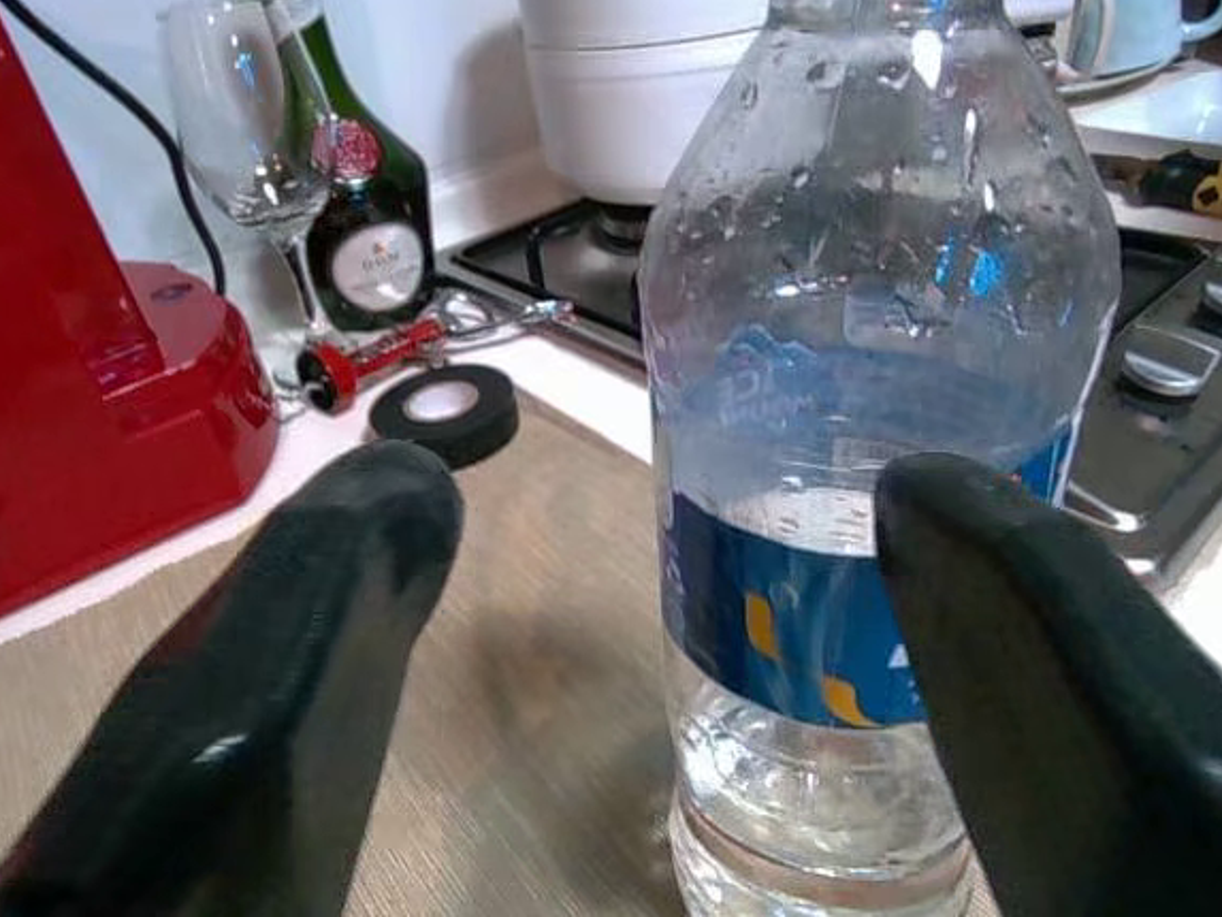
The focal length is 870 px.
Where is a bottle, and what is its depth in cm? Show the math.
Pixel: (877, 429)
Endpoints: (651, 405), (1082, 405)
Span in pixels = 1082 - 651 = 431 px
Actual span ≈ 5.7 cm
Depth = focal length * actual span / span in pixels = 870 * 5.7 / 431 = 11.5 cm
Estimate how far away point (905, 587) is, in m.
0.095
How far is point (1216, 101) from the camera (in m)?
0.695
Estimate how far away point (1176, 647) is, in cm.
6.2
